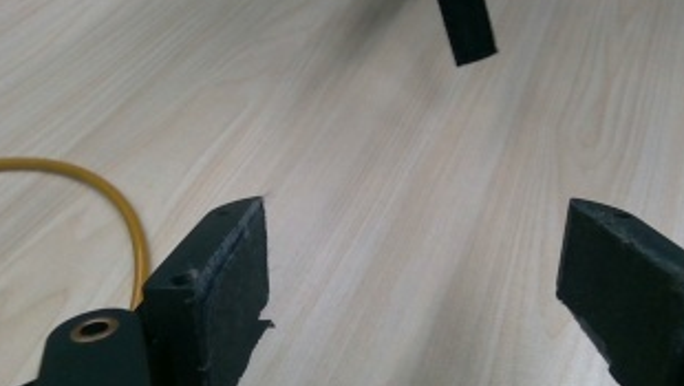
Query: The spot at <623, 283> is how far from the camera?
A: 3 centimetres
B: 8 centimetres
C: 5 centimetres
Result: B
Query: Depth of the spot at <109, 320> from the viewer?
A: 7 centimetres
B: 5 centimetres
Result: A
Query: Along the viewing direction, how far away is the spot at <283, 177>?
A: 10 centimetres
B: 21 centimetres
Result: B
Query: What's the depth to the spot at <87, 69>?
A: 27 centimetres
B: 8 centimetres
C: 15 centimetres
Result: A
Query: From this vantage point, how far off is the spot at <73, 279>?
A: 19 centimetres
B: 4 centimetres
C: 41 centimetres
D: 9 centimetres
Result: A
